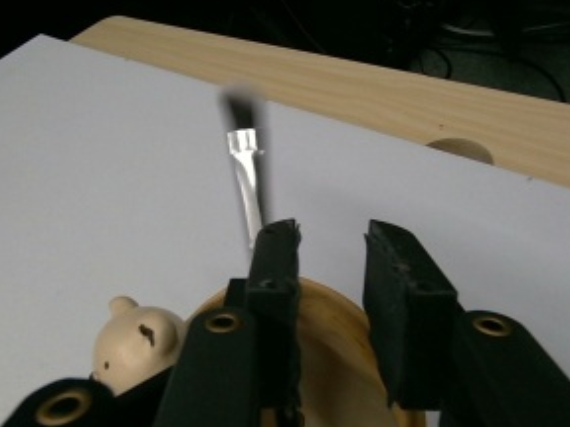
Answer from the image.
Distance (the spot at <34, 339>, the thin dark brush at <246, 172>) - 19.0 centimeters
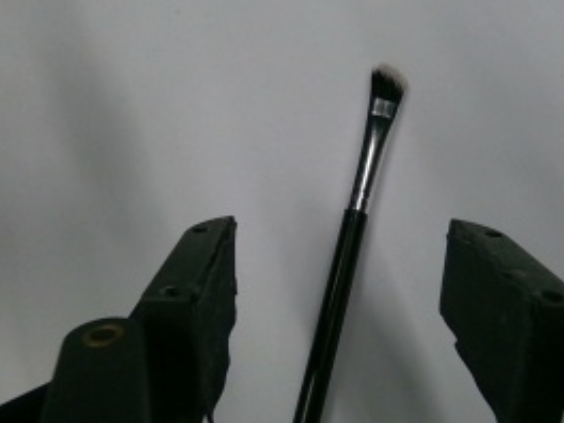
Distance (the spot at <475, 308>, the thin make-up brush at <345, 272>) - 6.1 centimeters
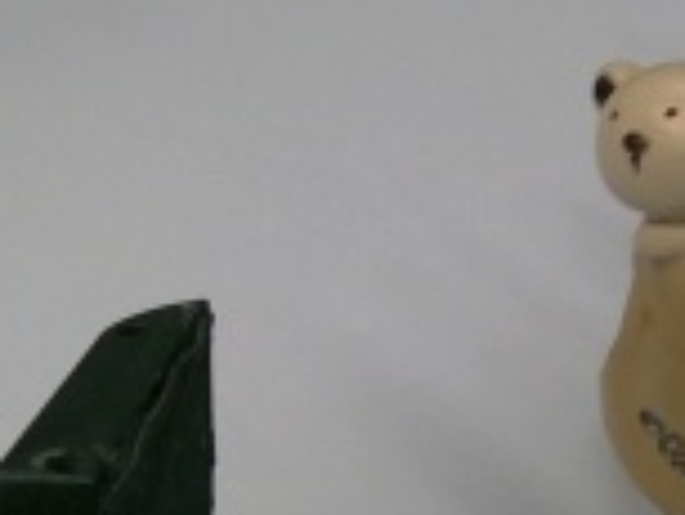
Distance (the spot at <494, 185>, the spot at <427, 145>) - 3.1 centimeters
